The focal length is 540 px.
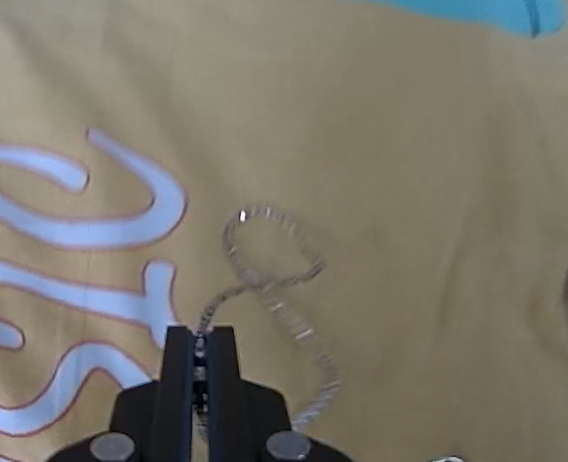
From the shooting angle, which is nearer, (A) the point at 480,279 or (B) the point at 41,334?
(B) the point at 41,334

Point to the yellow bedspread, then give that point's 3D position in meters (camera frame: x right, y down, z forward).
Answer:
[120,33], at (-0.091, -0.113, 0.281)

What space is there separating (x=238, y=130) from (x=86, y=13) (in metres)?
0.12

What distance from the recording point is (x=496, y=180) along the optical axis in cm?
27.2

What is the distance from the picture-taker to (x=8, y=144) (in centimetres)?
23.5

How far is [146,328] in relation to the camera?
0.691 feet

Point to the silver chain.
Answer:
(277, 278)

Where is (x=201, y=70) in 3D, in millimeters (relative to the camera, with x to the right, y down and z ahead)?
(-43, -86, 277)

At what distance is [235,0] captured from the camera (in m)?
0.31

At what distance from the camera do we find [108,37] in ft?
0.91

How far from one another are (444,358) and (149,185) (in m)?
0.15

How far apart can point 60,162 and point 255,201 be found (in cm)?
9.4

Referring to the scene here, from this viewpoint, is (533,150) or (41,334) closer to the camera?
(41,334)

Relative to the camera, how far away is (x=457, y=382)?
221mm

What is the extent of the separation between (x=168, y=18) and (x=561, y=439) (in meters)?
0.31

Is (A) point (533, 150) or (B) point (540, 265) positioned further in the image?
(A) point (533, 150)

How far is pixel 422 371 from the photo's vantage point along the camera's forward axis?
0.22m

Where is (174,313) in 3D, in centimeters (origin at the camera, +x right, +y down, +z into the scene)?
(-4.4, 3.4, 21.6)

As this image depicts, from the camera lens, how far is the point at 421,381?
22.0 centimetres
